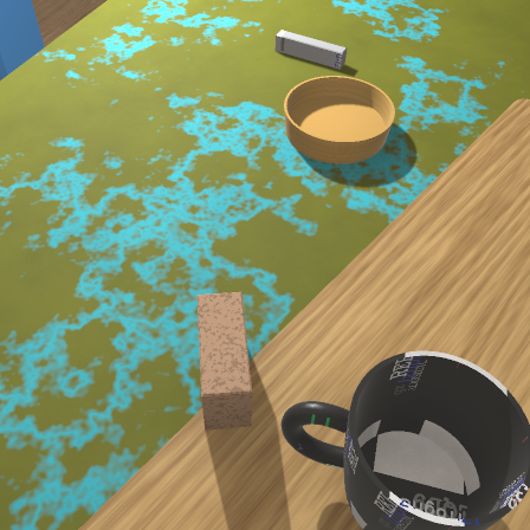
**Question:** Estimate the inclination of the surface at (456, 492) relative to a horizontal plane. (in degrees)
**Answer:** 0

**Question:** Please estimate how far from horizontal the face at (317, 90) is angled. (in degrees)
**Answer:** 83

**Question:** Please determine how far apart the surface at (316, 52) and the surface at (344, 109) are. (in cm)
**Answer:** 8.1

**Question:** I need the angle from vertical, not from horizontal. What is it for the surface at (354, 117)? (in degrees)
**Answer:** 90

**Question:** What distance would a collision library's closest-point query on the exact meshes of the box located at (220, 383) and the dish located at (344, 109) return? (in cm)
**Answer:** 16.3

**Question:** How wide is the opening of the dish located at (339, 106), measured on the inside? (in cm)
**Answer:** 8.2

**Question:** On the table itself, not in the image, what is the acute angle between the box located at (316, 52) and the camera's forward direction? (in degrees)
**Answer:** 65

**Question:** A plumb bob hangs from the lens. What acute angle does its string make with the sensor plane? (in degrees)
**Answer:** 51

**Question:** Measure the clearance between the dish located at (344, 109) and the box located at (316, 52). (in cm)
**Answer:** 4.6

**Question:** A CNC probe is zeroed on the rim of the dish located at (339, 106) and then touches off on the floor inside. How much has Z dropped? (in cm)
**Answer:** 1.7

